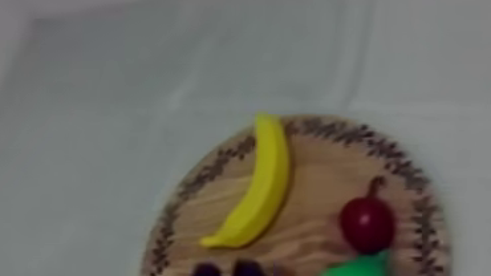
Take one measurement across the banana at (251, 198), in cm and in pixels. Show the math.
Actual span ≈ 12.5 cm
Edges: (230, 247), (283, 130)
Span in pixels = √((283 − 230)² + (247 − 130)²) = 128 px
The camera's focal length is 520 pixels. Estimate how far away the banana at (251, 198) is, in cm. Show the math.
Depth = focal length × actual span / span in pixels = 520 × 12.5 / 128 = 50.8 cm
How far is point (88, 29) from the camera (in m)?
0.834
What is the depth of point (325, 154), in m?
0.502
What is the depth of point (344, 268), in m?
0.399
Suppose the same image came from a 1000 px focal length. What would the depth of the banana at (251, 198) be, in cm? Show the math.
Depth = focal length × actual span / span in pixels = 1000 × 12.5 / 128 = 97.7 cm
